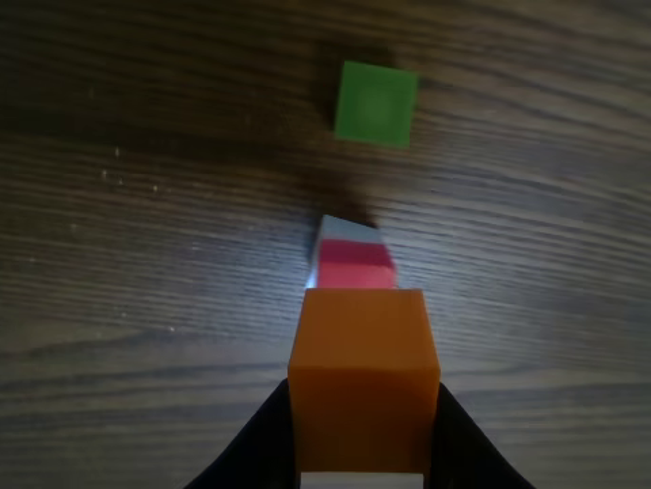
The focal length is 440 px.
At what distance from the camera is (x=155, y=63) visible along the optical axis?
172 mm

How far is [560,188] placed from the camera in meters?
0.186

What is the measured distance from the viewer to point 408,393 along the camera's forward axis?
79 millimetres

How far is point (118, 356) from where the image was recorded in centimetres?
20.8

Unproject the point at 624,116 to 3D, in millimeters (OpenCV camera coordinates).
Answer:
(127, -55, 177)

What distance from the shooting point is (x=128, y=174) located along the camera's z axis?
18.4 cm

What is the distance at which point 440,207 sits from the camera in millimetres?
188

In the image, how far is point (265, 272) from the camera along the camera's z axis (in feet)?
0.645

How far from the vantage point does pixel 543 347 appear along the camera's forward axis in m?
0.209

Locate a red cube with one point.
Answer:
(356, 266)

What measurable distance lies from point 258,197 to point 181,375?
0.094 m

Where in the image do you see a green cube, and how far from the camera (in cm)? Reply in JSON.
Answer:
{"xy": [376, 101], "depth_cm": 15.1}

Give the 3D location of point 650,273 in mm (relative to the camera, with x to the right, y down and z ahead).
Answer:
(155, 14, 197)

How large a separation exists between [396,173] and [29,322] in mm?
175

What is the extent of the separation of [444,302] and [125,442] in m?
0.171

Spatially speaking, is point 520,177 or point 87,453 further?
point 87,453

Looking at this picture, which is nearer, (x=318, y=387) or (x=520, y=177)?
(x=318, y=387)

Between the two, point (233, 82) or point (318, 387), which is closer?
point (318, 387)

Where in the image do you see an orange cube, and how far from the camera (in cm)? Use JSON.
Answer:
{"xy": [365, 356], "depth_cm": 8.0}

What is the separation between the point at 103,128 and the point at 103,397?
0.409ft
